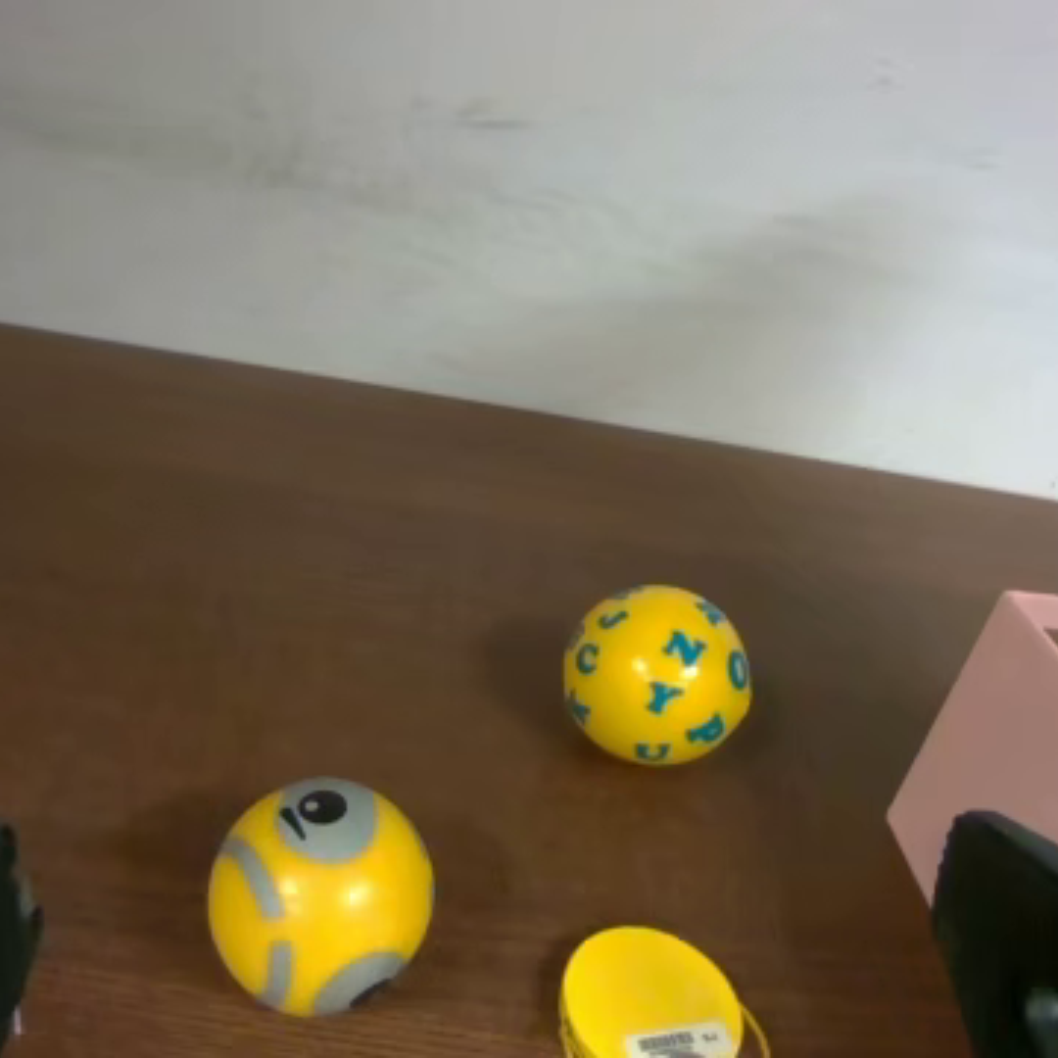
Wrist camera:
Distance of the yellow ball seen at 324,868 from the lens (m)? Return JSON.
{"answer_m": 0.227}
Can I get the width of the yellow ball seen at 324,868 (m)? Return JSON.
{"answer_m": 0.055}
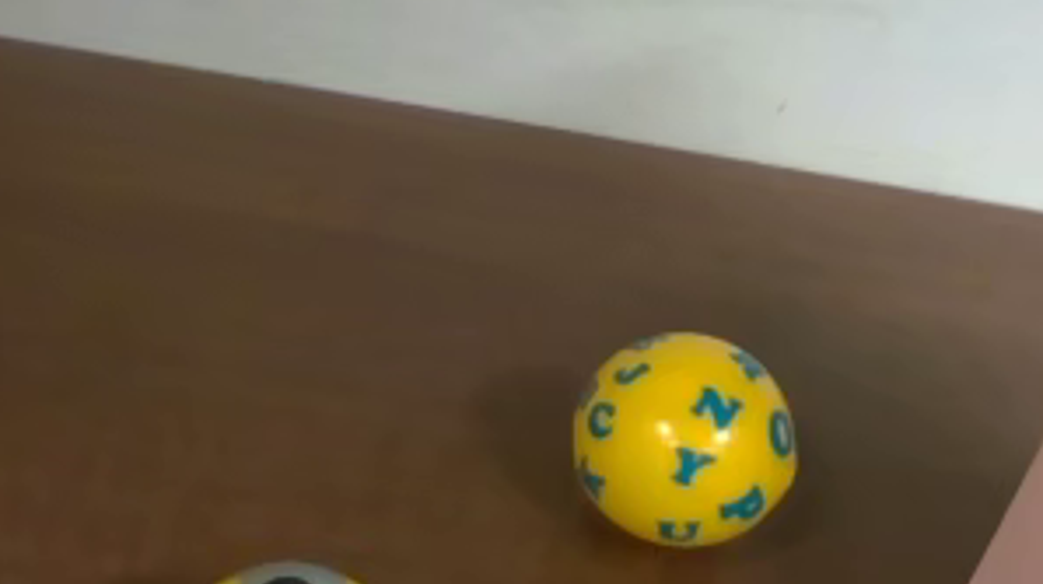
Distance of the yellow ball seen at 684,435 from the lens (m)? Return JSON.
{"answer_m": 0.319}
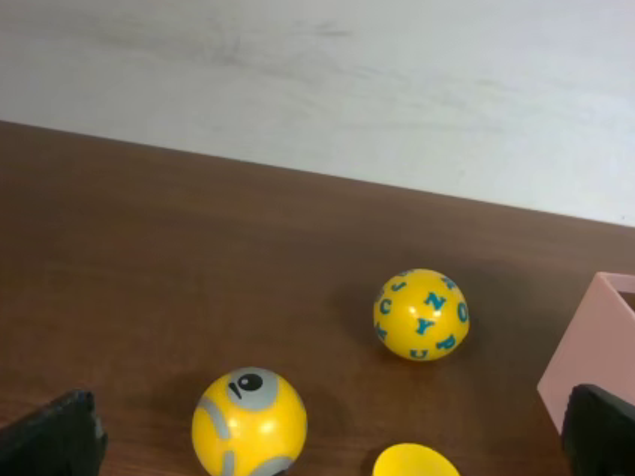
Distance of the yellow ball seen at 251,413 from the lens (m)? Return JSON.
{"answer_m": 0.227}
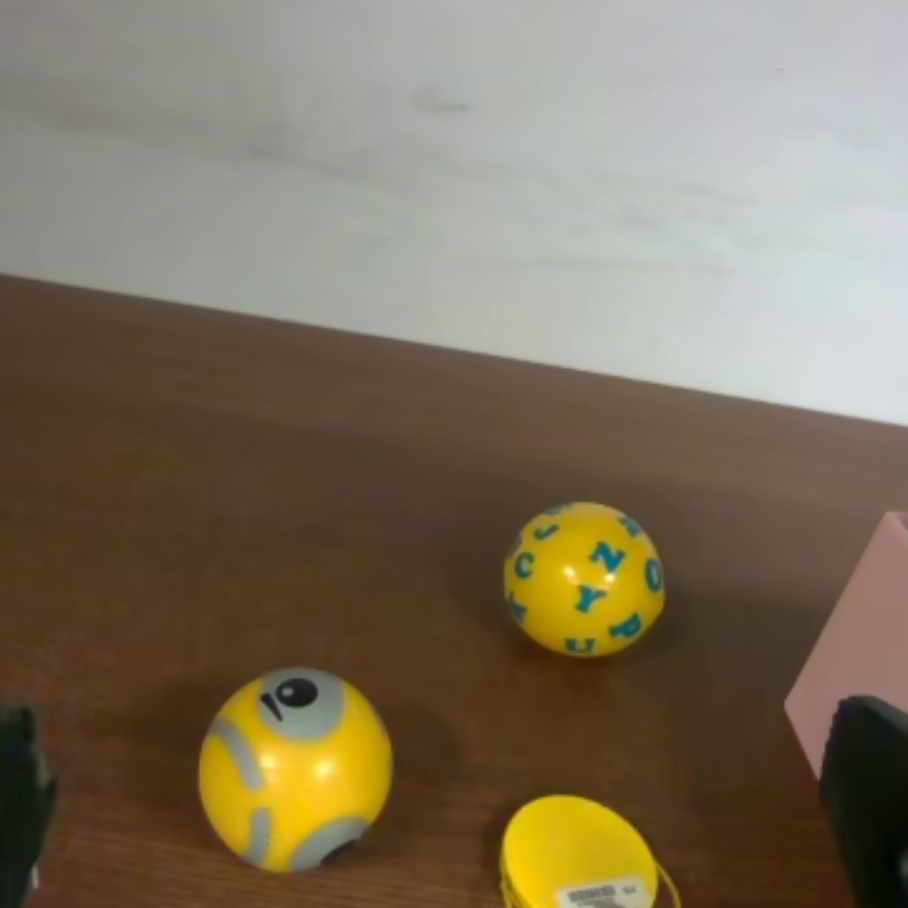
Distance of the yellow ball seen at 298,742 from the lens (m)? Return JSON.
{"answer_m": 0.227}
